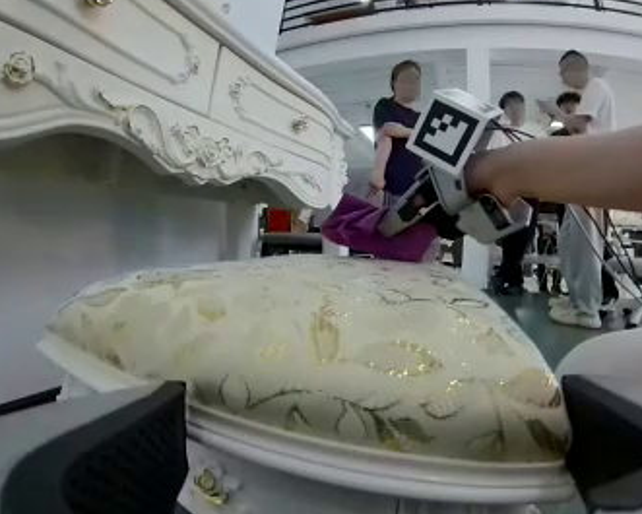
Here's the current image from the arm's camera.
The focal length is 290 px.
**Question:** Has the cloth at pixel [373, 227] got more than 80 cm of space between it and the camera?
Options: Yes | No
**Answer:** No

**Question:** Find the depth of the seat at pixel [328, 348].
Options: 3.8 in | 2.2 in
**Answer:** 3.8 in

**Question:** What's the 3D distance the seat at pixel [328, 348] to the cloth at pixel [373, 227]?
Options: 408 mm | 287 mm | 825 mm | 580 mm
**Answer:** 287 mm

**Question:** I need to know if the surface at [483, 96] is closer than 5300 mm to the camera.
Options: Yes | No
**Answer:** Yes

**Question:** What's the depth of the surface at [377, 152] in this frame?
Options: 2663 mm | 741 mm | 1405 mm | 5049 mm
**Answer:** 1405 mm

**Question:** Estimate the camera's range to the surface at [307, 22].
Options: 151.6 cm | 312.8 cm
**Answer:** 312.8 cm

